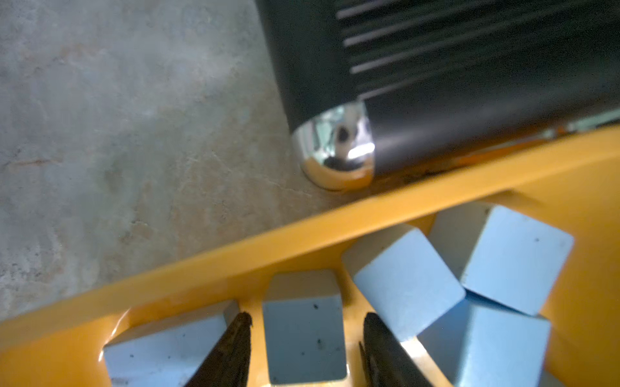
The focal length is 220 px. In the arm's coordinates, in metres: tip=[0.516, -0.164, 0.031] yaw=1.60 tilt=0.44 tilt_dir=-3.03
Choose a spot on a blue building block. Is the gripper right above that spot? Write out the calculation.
Blue building block: at (504, 253)
Going straight down, the gripper lands at: (306, 319)
Error right in the image ≈ 0.071 m
Error up in the image ≈ 0.032 m
Image right, in the arm's axes = (cos(yaw), sin(yaw)) = (cos(1.60), sin(1.60)) = (-0.029, 1.000)
Image up, in the arm's axes = (-sin(yaw), cos(yaw)) = (-1.000, -0.029)
Move = error right * image right + error up * image up = 0.071 * (-0.029, 1.000) + 0.032 * (-1.000, -0.029) = (-0.034, 0.070) m
Goal = tip + move = (0.516, -0.164) + (-0.034, 0.070) = (0.482, -0.094) m
Distance to move = sqrt((-0.034)^2 + 0.070^2) = 0.078 m
Lined up (within 0.02 m)? 0.078 >= 0.02, so no
